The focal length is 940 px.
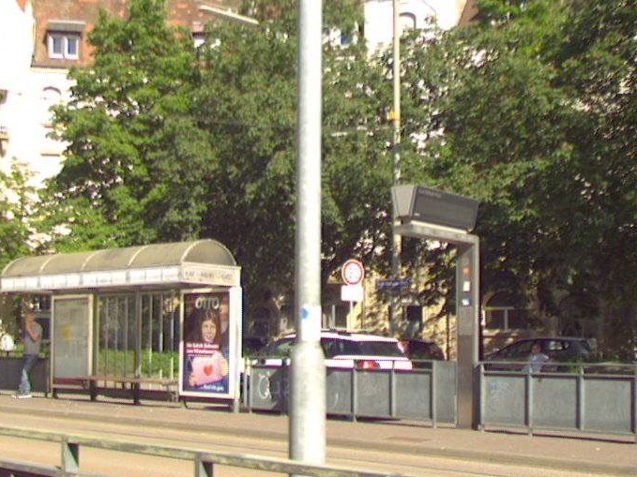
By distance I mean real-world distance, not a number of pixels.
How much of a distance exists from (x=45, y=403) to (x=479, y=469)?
11.2 meters

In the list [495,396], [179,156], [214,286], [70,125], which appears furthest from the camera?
[70,125]

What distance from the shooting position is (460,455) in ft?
36.0

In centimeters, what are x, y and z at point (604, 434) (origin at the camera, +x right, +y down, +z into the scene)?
(355, 239, 1187)

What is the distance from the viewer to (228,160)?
101ft

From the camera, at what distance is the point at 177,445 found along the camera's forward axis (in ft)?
42.0

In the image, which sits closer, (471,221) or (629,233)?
(471,221)

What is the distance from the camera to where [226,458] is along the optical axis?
37.1 ft

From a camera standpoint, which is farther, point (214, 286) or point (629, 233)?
point (629, 233)

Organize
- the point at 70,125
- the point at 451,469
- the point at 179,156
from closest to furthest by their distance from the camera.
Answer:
the point at 451,469
the point at 179,156
the point at 70,125

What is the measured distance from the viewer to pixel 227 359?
51.8ft

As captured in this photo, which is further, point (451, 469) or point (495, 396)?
point (495, 396)

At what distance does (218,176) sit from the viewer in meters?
28.0

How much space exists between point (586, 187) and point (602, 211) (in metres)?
1.37

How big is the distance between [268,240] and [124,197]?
18.3ft

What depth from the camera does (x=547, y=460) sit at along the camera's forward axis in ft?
34.2

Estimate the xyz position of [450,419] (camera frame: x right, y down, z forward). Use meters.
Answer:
(1.85, 2.50, 13.30)

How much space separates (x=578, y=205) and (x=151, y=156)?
16479mm

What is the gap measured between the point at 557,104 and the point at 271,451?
11.5m

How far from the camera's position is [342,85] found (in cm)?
294

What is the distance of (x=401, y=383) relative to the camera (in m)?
13.8

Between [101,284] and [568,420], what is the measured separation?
26.8 ft

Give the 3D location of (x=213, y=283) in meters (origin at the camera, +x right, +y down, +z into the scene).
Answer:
(-1.76, 0.74, 15.46)
